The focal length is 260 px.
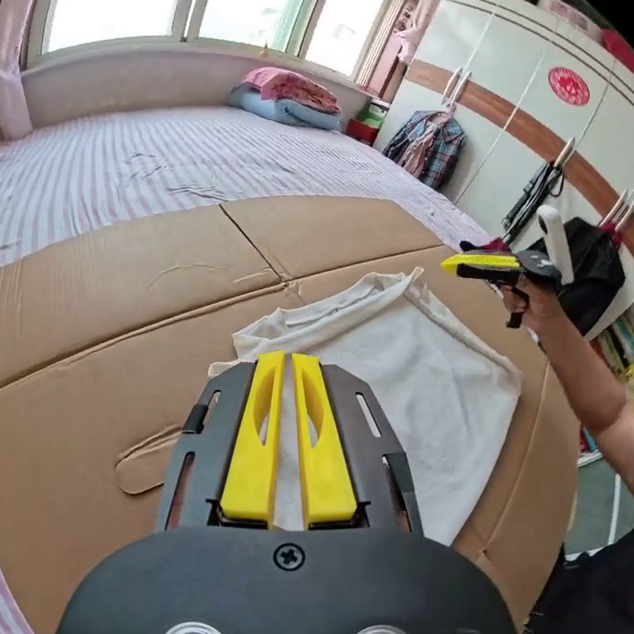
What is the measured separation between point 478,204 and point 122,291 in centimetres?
339.5

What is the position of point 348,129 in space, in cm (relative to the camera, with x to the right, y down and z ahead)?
(52.7, -269.5, 326.3)

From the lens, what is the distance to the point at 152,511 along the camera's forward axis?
23.4 centimetres

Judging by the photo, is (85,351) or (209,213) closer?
(85,351)

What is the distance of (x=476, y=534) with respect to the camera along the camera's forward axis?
13.48 inches

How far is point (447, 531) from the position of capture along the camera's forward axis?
0.335 m

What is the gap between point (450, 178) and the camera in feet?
8.949

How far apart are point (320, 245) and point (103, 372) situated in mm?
632

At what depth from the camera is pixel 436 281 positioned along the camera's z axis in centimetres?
90.2

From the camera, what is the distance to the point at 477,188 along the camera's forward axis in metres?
2.549

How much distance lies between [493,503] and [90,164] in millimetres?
1833

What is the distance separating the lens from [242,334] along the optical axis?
463 millimetres

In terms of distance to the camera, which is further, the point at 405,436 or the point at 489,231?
the point at 489,231

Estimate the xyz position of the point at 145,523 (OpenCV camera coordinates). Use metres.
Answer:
(-0.222, 0.268, 0.219)

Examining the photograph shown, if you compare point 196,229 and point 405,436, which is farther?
point 196,229

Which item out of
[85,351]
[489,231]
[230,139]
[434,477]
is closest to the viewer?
[85,351]

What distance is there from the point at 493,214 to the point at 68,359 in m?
3.523

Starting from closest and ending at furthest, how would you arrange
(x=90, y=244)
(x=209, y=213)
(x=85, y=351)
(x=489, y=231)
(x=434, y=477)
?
(x=85, y=351)
(x=434, y=477)
(x=90, y=244)
(x=209, y=213)
(x=489, y=231)

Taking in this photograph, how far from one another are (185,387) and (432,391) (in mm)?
504

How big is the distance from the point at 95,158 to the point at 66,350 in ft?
3.759

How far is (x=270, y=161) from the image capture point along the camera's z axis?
121.7cm

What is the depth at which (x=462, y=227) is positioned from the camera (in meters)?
1.615

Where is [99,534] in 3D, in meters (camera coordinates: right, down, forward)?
(-0.284, 0.280, 0.179)
